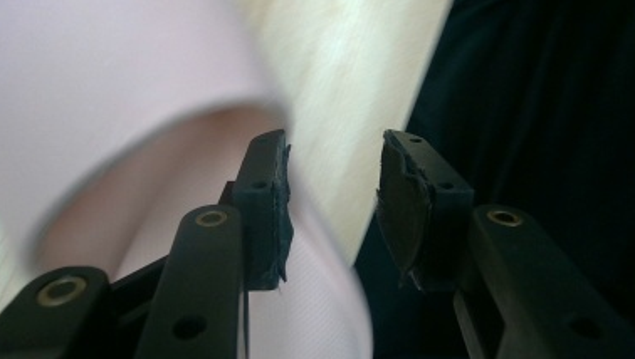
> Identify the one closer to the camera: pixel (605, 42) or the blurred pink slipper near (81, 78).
the blurred pink slipper near (81, 78)
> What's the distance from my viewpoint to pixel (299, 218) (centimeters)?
17.2 centimeters
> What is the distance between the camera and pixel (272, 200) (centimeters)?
8.2 centimeters
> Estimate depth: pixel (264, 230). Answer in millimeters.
83 millimeters
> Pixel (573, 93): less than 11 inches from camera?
yes
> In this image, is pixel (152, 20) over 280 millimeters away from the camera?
no
